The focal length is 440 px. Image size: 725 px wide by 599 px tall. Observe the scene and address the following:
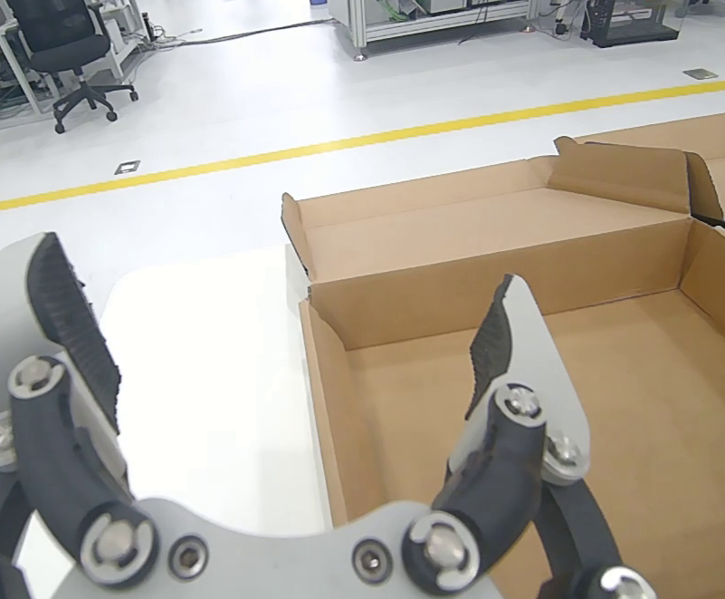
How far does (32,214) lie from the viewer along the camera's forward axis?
1817mm

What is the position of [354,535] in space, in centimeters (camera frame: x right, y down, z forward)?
(-0.1, 3.4, 6.6)

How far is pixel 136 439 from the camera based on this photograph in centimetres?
33.1

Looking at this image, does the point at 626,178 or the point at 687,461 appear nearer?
the point at 687,461

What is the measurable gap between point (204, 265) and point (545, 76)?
8.361ft

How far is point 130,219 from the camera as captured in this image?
1732mm

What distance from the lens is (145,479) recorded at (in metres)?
0.309

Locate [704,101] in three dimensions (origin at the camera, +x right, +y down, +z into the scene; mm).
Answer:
(1581, -912, 2127)

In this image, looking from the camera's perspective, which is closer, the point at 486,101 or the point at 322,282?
the point at 322,282

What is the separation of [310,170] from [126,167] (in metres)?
1.027

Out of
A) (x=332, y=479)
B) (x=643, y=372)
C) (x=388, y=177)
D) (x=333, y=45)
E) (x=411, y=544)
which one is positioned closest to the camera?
(x=411, y=544)

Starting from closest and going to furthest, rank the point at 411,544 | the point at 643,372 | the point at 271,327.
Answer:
the point at 411,544 → the point at 643,372 → the point at 271,327

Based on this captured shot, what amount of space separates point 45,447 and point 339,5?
339.1 cm

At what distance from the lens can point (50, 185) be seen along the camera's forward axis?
2.001 metres

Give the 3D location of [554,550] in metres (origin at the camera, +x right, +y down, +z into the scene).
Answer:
(0.034, 0.045, 0.087)

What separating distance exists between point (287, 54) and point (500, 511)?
11.480 ft

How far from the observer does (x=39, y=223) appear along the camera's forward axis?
176.2 cm

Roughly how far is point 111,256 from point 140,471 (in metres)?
1.541

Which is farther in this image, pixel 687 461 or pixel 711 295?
pixel 711 295

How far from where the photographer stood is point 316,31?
326.7cm

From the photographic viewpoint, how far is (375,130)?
6.980 ft

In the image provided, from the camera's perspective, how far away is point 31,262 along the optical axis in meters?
0.082

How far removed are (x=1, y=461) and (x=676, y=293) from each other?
46.8 centimetres
